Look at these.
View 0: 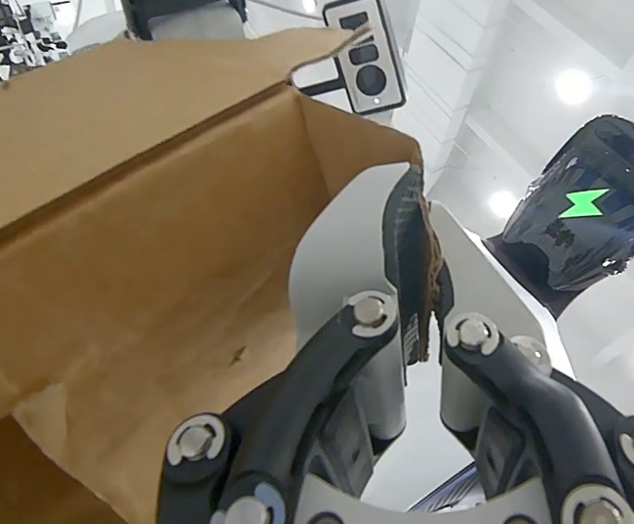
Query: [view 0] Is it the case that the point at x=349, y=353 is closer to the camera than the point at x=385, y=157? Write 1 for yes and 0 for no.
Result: 1
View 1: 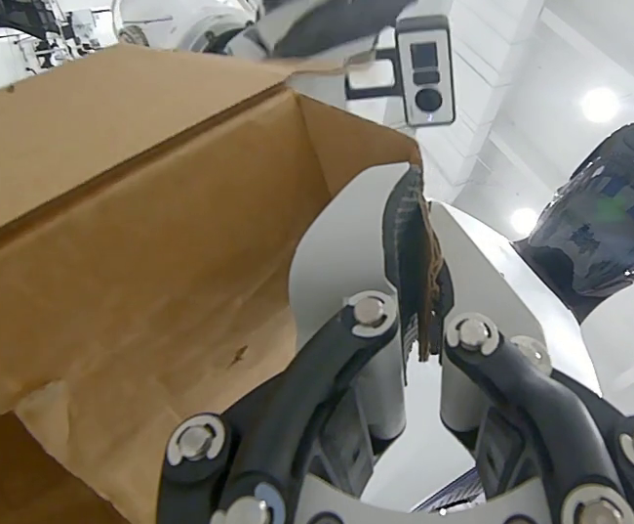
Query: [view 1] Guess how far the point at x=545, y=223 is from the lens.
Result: 53.2 cm
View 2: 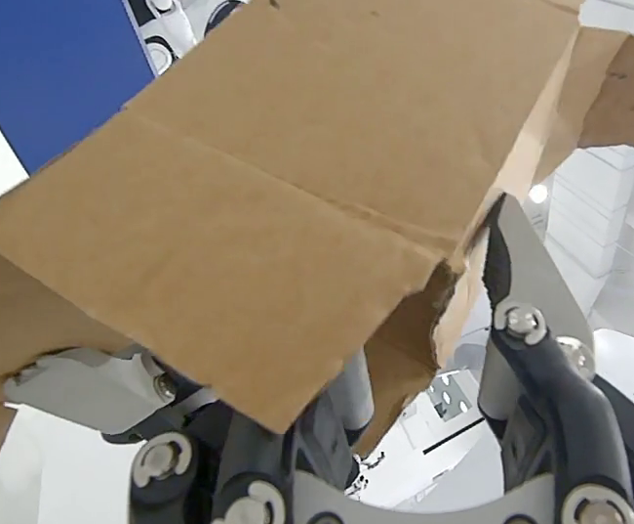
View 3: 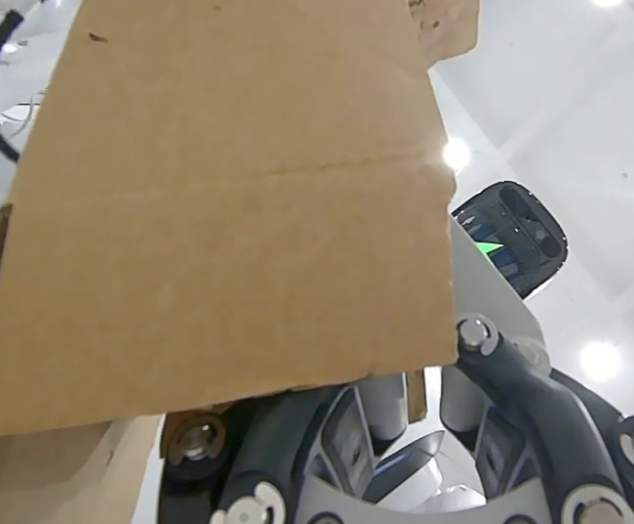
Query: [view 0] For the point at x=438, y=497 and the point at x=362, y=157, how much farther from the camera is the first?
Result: 26.1 cm
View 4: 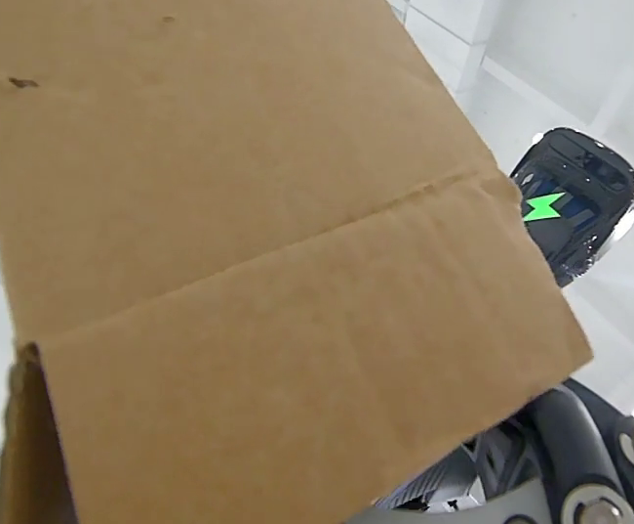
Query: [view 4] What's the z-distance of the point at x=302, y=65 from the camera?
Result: 8.7 cm
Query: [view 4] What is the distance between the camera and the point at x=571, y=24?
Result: 414.9 cm
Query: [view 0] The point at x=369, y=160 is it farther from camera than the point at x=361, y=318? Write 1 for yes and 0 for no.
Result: 1
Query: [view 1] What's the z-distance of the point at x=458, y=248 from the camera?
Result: 10.2 cm
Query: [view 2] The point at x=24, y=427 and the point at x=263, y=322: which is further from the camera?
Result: the point at x=24, y=427
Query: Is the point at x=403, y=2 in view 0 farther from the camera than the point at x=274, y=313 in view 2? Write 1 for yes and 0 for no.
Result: 1
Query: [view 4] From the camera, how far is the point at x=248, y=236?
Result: 7.3 cm
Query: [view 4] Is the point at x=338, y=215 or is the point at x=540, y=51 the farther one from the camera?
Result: the point at x=540, y=51
